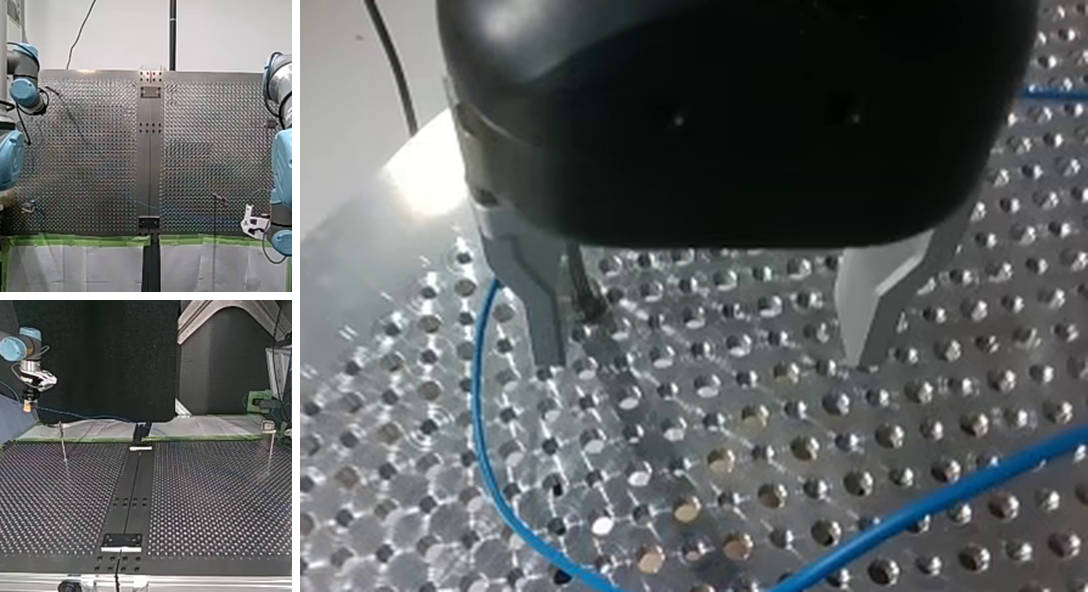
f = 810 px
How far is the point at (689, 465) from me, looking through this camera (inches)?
10.6
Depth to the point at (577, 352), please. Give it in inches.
11.5
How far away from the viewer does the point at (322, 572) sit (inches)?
10.0
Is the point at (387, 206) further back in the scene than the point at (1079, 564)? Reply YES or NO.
YES
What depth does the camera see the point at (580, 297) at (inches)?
11.8
